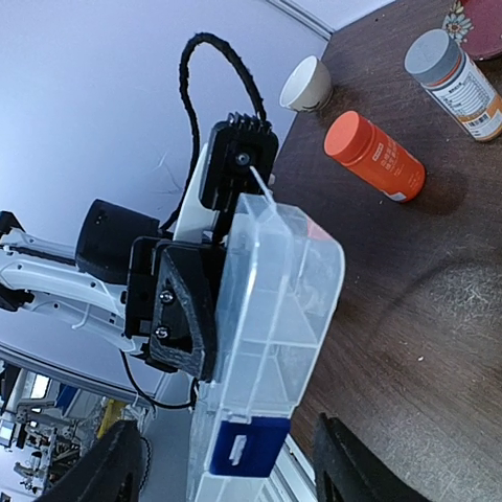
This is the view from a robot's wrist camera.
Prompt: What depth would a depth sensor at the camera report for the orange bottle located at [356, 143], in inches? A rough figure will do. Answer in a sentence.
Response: The orange bottle located at [356, 143] has a depth from the camera of 12 inches.

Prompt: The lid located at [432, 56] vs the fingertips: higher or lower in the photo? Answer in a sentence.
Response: In the photo, the lid located at [432, 56] appears higher than the fingertips.

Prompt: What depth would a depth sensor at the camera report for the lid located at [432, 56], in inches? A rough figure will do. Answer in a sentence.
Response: The lid located at [432, 56] has a depth from the camera of 9 inches.

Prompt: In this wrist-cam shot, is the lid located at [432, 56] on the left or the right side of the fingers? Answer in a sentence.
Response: With the gripper as reference, the lid located at [432, 56] sits to the right.

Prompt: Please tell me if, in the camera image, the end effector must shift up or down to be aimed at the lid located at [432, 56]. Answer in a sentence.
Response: As shown by the wrist cam, the gripper reaches the lid located at [432, 56] in aim by moving up.

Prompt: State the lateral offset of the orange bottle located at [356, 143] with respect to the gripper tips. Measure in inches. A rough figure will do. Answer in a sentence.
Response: The side offset from the fingertips to the orange bottle located at [356, 143] works out to 5 inches right.

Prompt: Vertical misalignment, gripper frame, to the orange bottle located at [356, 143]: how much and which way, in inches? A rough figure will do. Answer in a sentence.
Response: The end-effector-frame vertical offset from the gripper line to the orange bottle located at [356, 143] comes out to 2 inches up.

